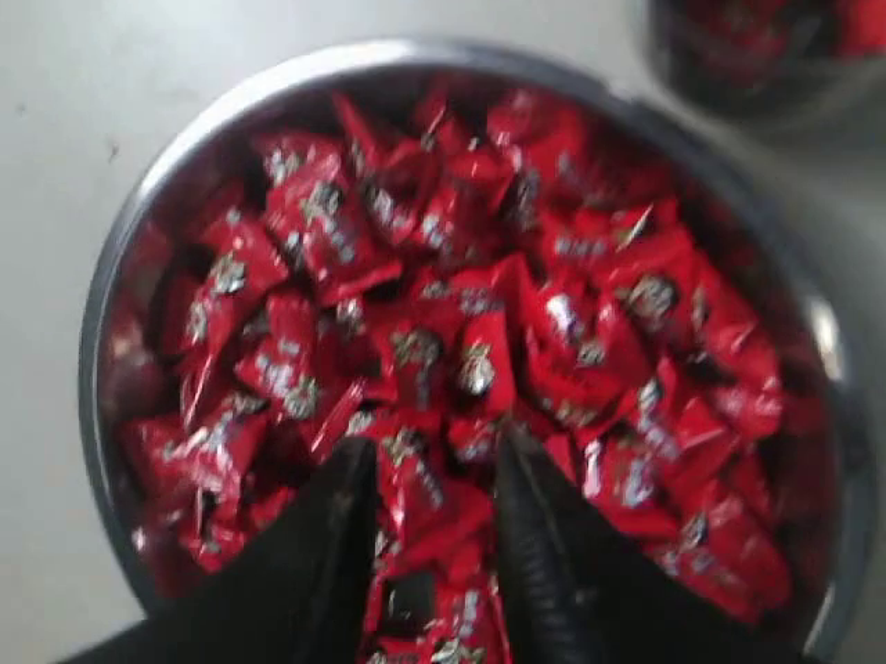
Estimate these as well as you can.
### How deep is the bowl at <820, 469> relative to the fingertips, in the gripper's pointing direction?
roughly 3.9 cm

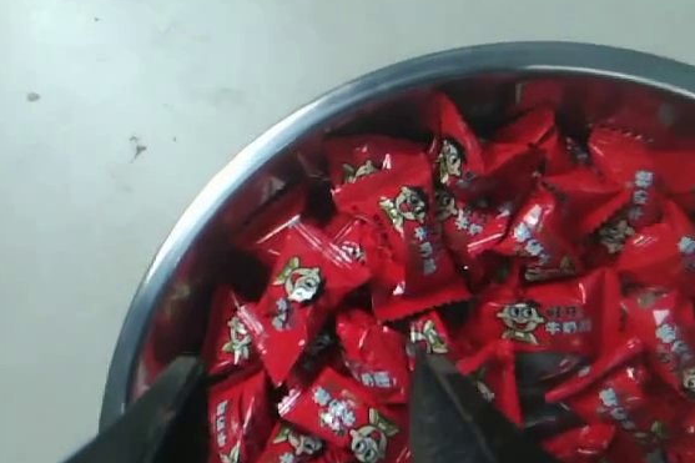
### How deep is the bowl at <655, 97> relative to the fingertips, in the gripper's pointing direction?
roughly 6.4 cm

